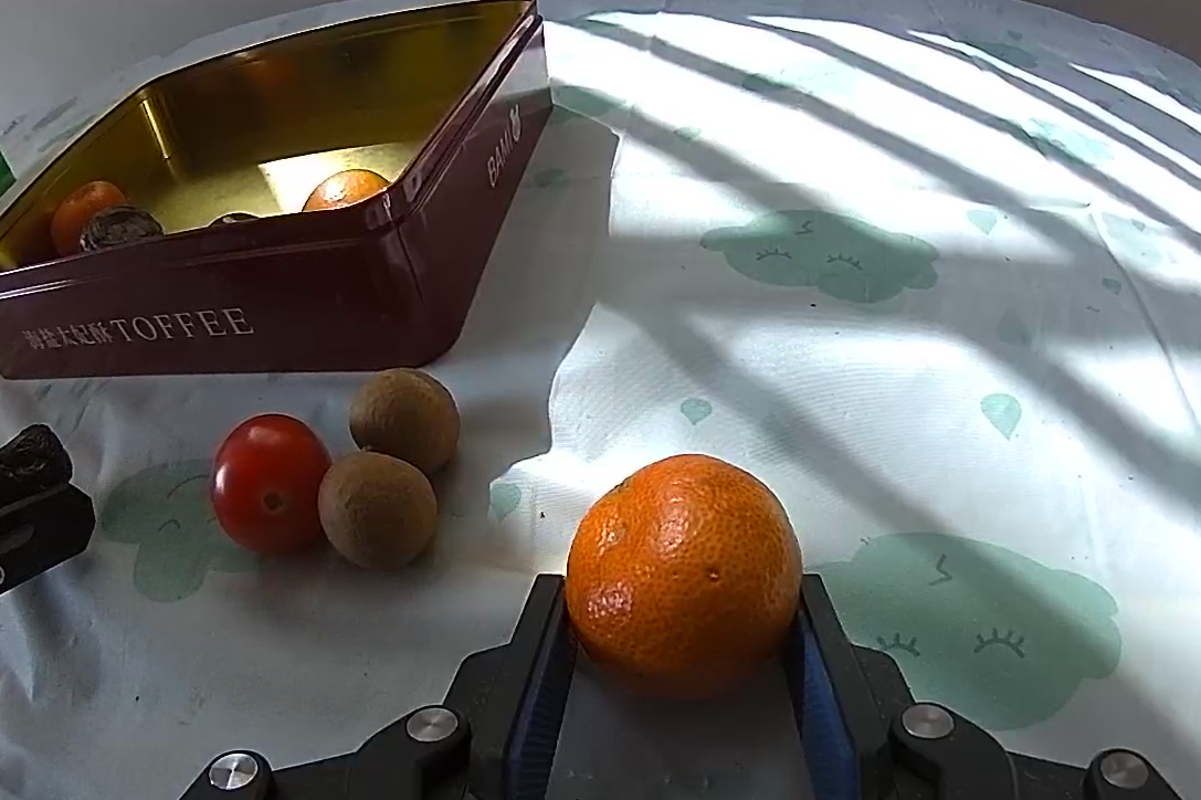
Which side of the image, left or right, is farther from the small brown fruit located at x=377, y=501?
Right
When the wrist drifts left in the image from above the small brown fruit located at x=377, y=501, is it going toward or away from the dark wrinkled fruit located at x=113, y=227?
Toward
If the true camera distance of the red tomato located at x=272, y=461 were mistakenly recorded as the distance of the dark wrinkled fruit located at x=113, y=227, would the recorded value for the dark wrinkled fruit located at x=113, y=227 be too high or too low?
Too low
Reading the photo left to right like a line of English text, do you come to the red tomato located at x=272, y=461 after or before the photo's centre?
Before
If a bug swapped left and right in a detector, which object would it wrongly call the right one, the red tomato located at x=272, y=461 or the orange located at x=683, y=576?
The red tomato
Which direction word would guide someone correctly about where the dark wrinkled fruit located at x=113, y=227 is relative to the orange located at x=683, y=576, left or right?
Left
